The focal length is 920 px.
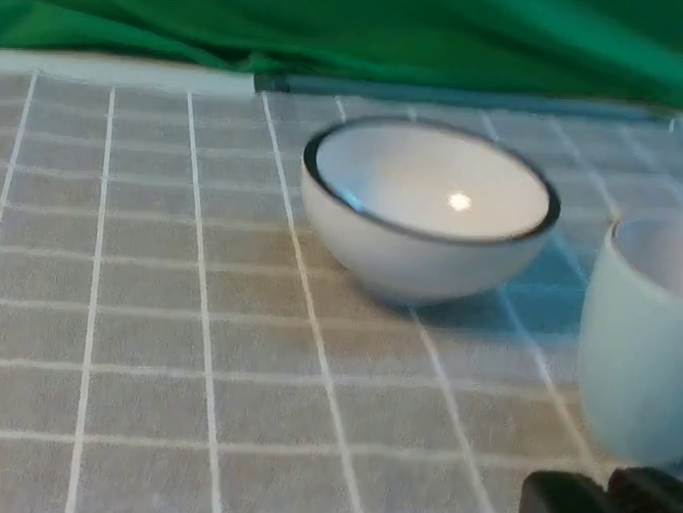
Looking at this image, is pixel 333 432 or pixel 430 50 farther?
pixel 430 50

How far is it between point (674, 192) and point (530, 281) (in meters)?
0.17

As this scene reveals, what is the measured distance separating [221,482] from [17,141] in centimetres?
26.2

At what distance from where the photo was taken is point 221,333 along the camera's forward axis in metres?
0.38

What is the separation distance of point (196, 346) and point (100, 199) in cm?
12.2

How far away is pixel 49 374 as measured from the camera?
0.34 metres

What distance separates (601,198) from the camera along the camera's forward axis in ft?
1.82

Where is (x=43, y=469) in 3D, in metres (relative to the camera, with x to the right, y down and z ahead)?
(-0.099, 0.071, 0.296)

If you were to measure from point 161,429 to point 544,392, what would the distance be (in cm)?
16.1

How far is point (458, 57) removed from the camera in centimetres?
65.7

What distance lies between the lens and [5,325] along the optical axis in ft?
1.16

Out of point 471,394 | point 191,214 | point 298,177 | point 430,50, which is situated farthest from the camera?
point 430,50

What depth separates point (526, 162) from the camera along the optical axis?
1.464ft

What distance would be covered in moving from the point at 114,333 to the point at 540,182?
0.20 m

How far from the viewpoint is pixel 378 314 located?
1.357 feet

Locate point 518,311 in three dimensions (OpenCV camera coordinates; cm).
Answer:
(8.1, 2.6, 43.8)

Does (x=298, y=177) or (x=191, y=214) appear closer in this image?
(x=191, y=214)

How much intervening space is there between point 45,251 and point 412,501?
0.20m

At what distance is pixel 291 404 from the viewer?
1.147 ft

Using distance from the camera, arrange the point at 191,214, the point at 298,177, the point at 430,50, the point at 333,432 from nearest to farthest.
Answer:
the point at 333,432, the point at 191,214, the point at 298,177, the point at 430,50

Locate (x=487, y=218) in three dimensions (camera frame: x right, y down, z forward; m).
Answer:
(0.067, -0.017, 0.438)

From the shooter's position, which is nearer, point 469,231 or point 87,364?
point 87,364

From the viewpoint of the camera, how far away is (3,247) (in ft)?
1.31
